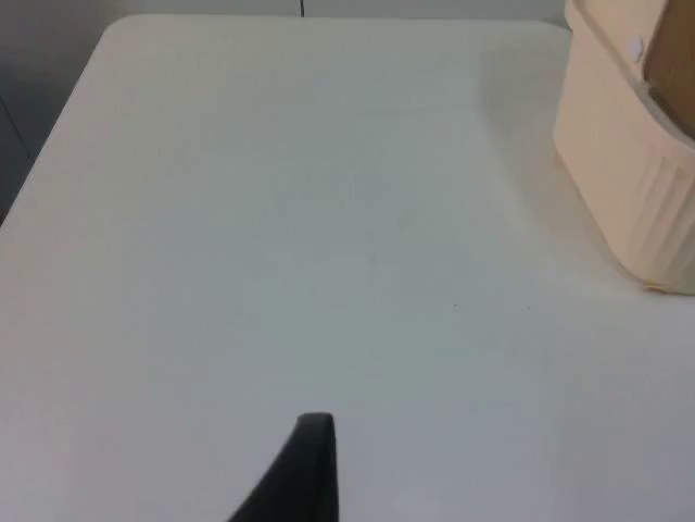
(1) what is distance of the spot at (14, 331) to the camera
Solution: Approximately 477 mm.
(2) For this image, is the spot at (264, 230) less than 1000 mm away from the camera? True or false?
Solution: True.
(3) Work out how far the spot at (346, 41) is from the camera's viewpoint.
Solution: Approximately 723 mm.
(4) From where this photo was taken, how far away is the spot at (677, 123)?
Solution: Approximately 426 mm.
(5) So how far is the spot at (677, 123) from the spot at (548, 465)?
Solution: Approximately 230 mm.
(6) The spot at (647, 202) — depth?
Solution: Approximately 466 mm.
